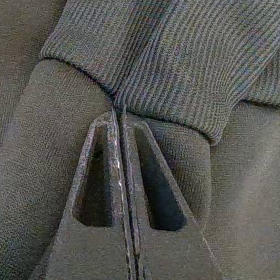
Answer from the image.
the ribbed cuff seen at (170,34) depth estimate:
12.3 cm
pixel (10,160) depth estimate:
11.1 cm
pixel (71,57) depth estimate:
12.0 cm
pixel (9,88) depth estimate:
12.9 cm
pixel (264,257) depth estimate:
14.8 cm
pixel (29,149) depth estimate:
11.2 cm
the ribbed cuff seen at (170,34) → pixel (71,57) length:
3.6 cm
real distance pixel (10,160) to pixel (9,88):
3.4 cm
